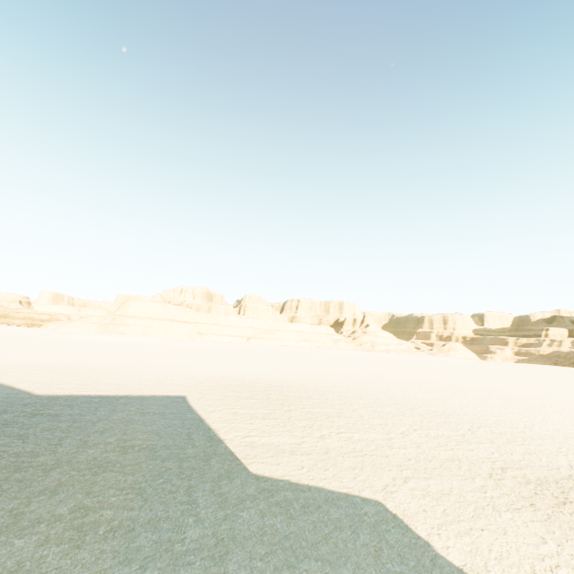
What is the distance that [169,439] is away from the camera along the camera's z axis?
31.0ft

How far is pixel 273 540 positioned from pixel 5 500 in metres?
5.37

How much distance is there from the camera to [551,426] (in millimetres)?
14781

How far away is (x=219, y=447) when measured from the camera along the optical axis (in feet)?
29.6

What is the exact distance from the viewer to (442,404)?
59.8 ft

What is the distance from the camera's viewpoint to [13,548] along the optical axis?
14.9ft

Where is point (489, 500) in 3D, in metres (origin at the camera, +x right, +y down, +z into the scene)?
(4.96, 5.25, 7.04)

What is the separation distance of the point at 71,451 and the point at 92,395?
23.4 feet

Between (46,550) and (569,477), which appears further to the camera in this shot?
(569,477)

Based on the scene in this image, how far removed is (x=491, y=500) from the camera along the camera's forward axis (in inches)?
279

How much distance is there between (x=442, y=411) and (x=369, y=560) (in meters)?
14.0

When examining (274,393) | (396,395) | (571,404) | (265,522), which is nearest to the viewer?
(265,522)

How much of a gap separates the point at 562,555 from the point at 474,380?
33.4 m

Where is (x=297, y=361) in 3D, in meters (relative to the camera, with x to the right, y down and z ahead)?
(1.48, 10.73, 41.12)

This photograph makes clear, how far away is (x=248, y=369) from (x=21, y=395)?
18207 mm

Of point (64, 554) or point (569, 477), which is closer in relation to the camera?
point (64, 554)

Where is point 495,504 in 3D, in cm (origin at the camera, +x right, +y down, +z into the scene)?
(501, 523, 690)

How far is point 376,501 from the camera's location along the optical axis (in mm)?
6641

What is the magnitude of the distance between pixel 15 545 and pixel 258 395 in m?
13.0

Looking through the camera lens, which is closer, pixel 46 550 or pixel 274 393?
pixel 46 550

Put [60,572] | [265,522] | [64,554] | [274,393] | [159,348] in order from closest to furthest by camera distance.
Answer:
[60,572] → [64,554] → [265,522] → [274,393] → [159,348]

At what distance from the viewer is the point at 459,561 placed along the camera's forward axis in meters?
4.96

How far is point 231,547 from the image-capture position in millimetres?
4910
